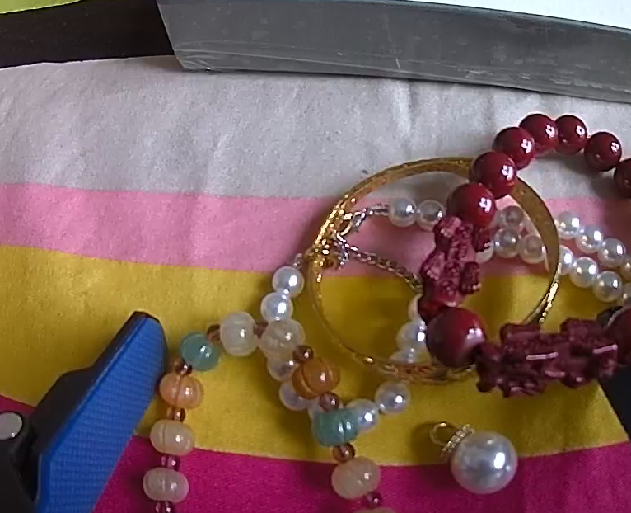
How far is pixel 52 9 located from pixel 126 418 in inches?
8.08

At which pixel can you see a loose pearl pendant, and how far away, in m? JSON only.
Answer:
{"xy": [483, 460], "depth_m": 0.092}

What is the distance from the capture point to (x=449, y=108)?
148 millimetres

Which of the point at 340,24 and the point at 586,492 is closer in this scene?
the point at 586,492

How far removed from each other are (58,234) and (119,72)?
0.228 feet

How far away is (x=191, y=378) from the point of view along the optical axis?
0.115m

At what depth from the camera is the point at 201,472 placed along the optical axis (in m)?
0.108

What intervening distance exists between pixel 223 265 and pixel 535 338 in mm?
79

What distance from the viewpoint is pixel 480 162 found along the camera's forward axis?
114 millimetres

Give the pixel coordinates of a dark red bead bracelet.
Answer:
[578, 269]

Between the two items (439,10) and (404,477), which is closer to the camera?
(404,477)

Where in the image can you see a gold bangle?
[348,219]

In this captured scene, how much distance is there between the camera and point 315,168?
0.142 metres

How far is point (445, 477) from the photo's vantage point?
102mm

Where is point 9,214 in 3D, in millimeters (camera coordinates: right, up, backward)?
(-102, 10, -147)

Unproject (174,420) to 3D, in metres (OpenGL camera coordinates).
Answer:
(-0.033, -0.039, -0.112)

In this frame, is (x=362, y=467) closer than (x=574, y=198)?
Yes

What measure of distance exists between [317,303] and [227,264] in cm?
2.8

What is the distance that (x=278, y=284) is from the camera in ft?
0.400

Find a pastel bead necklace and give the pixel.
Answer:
[183,467]

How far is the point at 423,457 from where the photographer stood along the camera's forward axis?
0.104 metres

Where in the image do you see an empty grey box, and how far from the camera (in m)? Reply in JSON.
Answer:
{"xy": [496, 46], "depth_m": 0.132}
